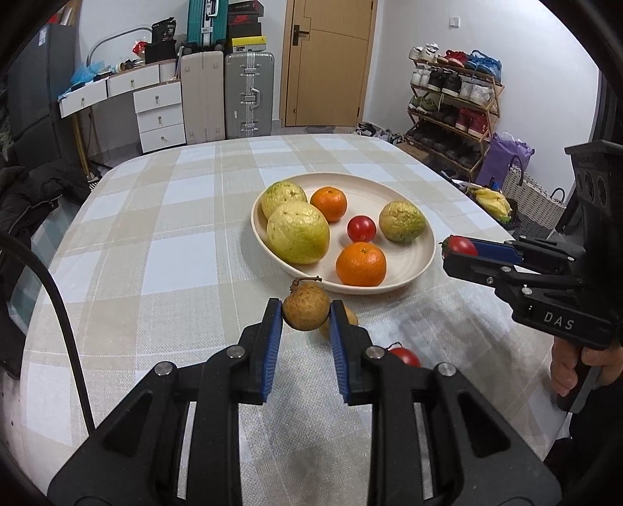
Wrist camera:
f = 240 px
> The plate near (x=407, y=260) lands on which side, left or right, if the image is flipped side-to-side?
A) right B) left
B
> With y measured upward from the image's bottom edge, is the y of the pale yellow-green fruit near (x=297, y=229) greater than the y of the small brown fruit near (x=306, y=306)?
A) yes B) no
A
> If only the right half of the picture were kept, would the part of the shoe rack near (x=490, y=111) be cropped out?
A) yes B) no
B
